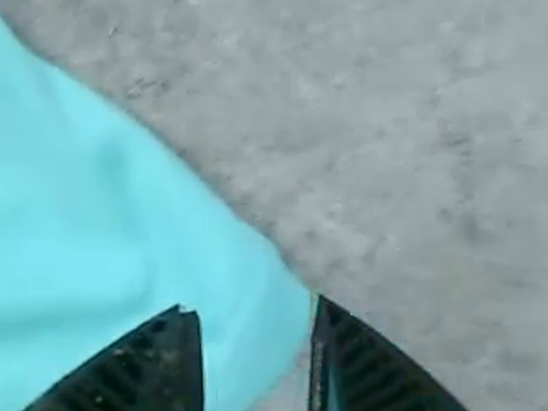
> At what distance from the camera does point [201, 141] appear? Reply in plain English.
Maybe 9.1in.
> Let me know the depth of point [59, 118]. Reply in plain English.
Roughly 8.5in.
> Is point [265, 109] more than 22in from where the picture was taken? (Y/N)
N
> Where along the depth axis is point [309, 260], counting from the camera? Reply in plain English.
Maybe 9.7in.
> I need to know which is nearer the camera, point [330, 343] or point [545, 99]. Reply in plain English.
Point [330, 343] is closest.
